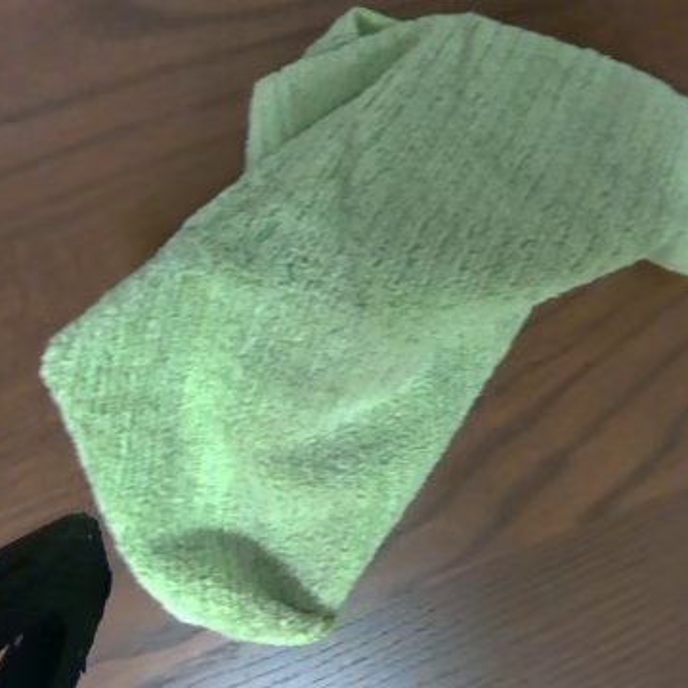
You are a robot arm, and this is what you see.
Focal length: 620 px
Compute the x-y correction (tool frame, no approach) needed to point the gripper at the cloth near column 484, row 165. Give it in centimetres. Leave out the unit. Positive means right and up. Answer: [2.6, 4.1]
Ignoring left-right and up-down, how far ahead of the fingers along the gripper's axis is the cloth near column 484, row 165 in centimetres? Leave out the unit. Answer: 12.9
